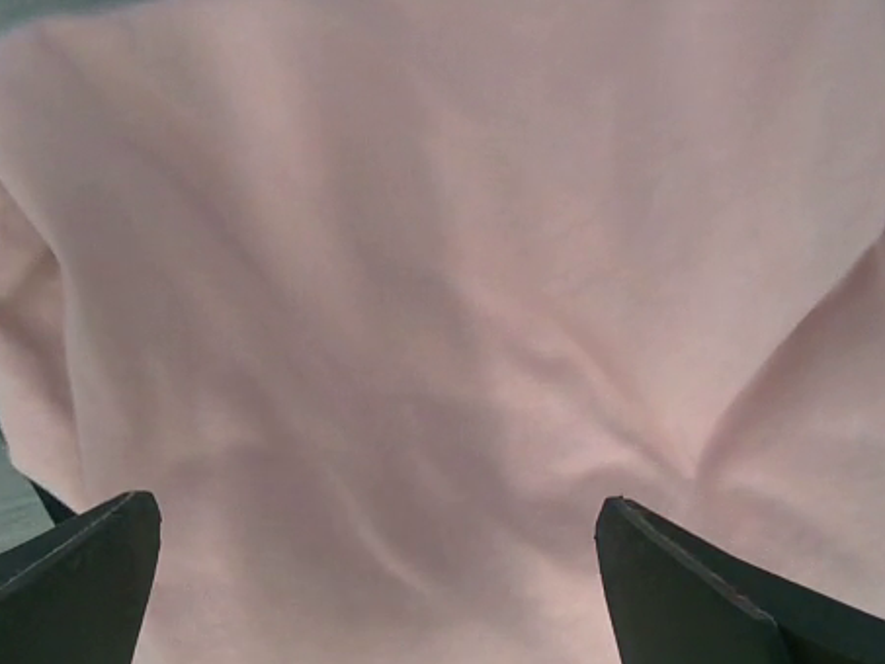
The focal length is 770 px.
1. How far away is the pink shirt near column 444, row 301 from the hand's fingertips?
2.5 in
